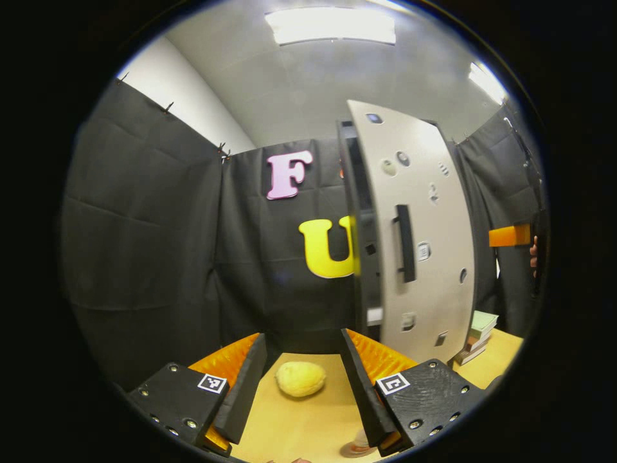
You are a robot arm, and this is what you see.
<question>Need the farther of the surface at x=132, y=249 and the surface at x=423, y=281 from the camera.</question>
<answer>The surface at x=132, y=249.</answer>
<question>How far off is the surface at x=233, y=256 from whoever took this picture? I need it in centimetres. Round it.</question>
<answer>105 cm.</answer>
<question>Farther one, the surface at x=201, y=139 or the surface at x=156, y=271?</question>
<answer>The surface at x=201, y=139.</answer>
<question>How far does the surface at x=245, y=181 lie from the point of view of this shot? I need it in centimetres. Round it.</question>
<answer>122 cm.</answer>
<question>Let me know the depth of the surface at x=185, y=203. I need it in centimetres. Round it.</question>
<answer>97 cm.</answer>
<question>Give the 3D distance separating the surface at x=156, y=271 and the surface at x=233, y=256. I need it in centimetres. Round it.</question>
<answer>44 cm.</answer>
